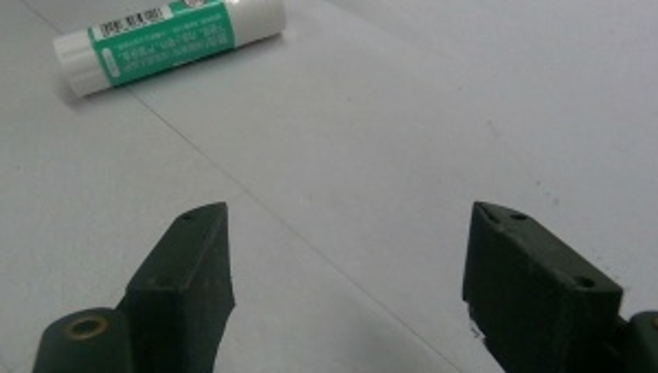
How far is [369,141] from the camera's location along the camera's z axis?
18.7cm

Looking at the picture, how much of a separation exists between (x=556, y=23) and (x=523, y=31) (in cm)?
1.7

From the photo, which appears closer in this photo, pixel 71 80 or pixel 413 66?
pixel 71 80

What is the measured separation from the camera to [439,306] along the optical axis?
146 mm

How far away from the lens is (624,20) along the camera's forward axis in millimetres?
231

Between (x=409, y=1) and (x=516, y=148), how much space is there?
102 mm

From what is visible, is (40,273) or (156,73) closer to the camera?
(40,273)

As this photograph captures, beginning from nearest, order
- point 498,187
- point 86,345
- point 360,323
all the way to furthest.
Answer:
point 86,345 < point 360,323 < point 498,187

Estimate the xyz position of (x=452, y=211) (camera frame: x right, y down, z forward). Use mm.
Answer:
(43, 9, 167)

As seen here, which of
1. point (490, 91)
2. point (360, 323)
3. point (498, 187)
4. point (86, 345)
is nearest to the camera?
point (86, 345)

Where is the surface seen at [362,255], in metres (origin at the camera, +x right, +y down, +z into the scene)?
(0.011, 0.023, 0.157)

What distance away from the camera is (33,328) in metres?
0.14

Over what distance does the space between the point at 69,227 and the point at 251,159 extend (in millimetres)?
70

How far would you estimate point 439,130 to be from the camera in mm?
190

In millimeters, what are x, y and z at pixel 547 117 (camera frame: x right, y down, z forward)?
(86, -27, 193)

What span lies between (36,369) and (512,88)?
0.642 feet

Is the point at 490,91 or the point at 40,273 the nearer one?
the point at 40,273

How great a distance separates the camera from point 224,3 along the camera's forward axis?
204mm

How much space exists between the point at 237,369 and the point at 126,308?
75mm

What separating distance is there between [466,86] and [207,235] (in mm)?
152

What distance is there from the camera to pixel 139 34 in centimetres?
19.4

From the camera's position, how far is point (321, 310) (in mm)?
145

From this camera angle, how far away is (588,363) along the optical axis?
0.07 metres
